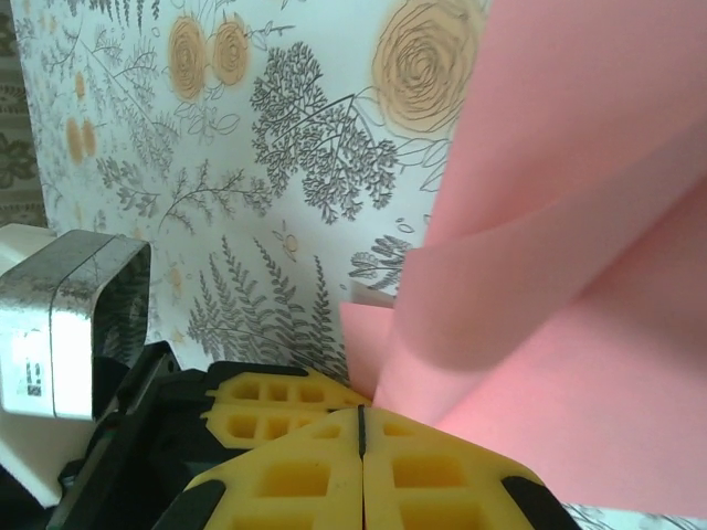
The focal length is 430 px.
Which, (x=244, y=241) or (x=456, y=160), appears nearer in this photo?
(x=456, y=160)

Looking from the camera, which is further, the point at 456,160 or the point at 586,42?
the point at 456,160

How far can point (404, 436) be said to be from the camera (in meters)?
0.076

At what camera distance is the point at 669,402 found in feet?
0.328

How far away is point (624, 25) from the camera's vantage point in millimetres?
93

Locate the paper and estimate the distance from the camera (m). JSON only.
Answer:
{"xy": [574, 276], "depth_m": 0.103}

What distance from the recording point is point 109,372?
12.6 centimetres

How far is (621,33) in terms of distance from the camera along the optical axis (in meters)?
0.093

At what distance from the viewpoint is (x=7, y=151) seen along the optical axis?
0.518 m

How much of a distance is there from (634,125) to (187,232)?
226mm

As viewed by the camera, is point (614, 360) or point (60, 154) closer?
point (614, 360)

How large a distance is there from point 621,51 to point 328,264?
0.115m

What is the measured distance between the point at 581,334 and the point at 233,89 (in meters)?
0.173

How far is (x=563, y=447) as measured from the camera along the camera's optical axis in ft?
0.393

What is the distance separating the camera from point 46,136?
42.7cm

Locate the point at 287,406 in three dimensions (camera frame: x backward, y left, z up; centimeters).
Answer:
(-15.5, 2.5, -5.1)

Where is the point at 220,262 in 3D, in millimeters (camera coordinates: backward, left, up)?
(-232, 73, 1)

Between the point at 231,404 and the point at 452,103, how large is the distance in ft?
0.404
